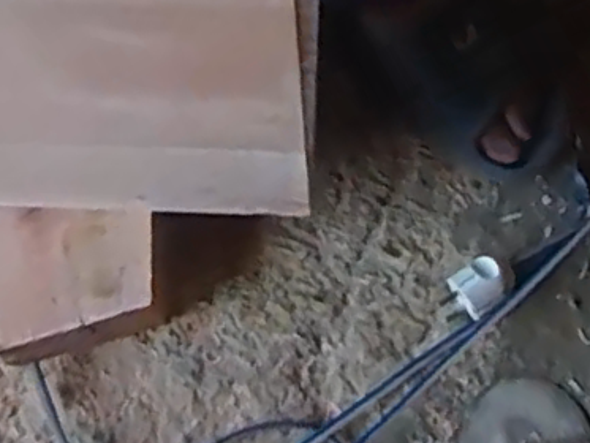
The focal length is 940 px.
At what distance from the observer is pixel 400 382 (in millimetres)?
698

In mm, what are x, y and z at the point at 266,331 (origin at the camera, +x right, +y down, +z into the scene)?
(-21, 80, 716)

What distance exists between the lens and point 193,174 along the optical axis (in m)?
0.586

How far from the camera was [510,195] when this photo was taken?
72.0 cm

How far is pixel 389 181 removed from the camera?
2.419ft

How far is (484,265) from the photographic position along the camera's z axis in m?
0.681

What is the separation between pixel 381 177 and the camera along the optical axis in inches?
29.07

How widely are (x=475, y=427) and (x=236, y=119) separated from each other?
32.4 centimetres

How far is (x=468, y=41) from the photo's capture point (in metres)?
0.676

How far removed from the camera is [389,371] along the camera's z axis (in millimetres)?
702

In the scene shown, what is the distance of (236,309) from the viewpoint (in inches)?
28.41

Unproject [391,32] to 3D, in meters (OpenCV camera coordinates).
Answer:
(0.072, -0.141, 0.686)

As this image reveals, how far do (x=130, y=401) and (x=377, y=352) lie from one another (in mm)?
186

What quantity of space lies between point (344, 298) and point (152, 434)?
0.170m

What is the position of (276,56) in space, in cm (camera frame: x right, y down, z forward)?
(-0.8, -7.2, 40.1)

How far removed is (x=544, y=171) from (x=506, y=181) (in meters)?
0.030

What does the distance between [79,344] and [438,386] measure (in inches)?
10.27
